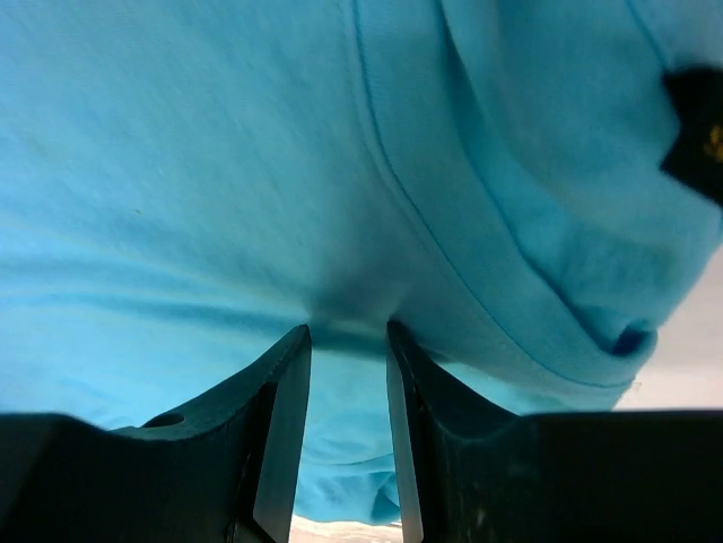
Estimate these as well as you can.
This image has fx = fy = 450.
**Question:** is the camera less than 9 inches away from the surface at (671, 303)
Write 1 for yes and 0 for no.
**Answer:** 1

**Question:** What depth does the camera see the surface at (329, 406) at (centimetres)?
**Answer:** 18.8 centimetres.

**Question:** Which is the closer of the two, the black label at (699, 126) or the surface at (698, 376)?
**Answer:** The black label at (699, 126).

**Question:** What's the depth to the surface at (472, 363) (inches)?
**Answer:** 5.9 inches.

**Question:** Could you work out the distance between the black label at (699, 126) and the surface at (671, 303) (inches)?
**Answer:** 2.1 inches.

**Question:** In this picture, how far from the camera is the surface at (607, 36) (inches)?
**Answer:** 3.2 inches.

